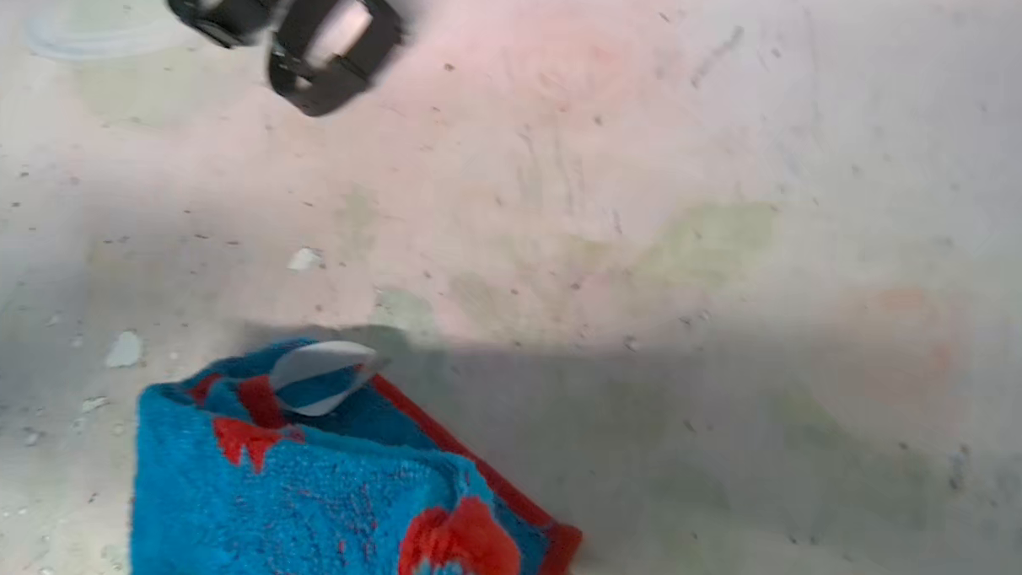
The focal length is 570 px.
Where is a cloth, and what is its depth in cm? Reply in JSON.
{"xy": [307, 529], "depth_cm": 16.3}
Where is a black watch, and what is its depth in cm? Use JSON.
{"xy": [318, 89], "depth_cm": 26.2}
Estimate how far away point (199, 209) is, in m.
0.288
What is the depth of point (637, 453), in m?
0.194
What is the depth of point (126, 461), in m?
0.258
